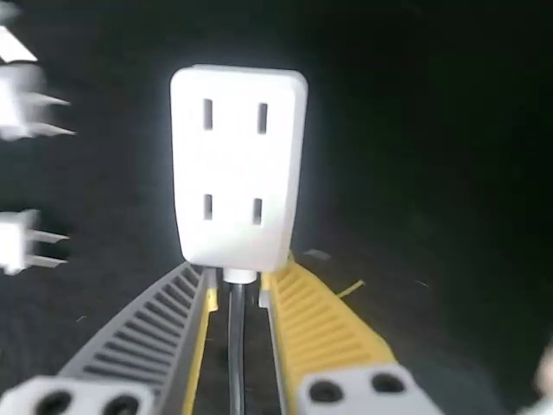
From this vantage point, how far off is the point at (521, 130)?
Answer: That's 125 mm.
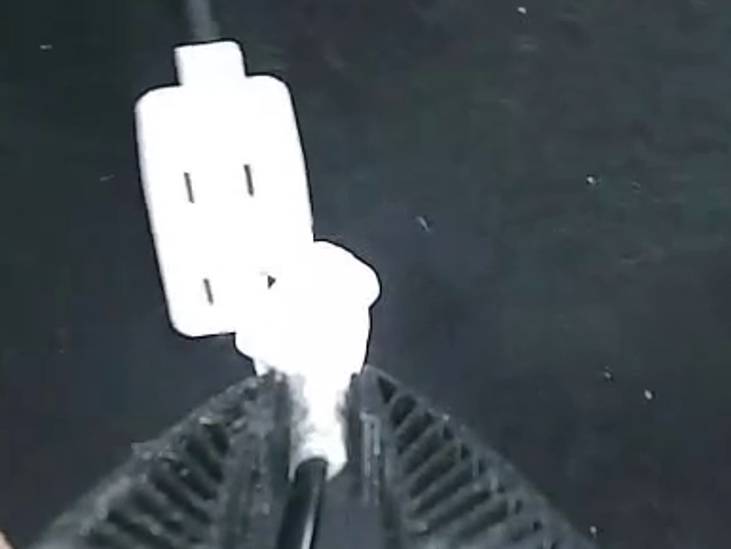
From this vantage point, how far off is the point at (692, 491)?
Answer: That's 203 mm.
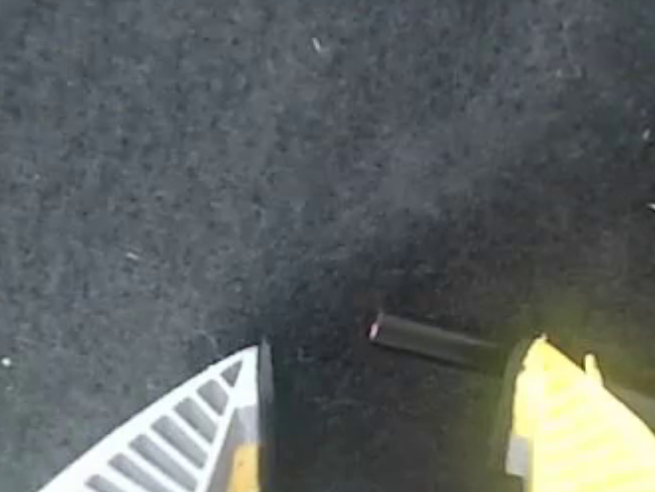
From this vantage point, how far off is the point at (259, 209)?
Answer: That's 109 mm.
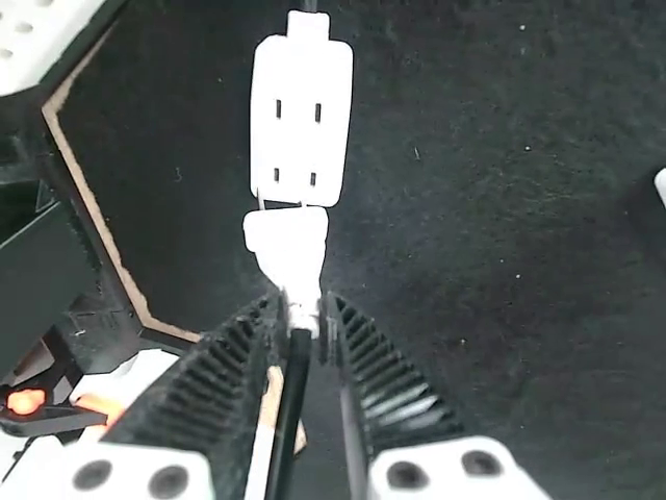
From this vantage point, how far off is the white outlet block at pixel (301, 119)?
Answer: That's 138 mm.
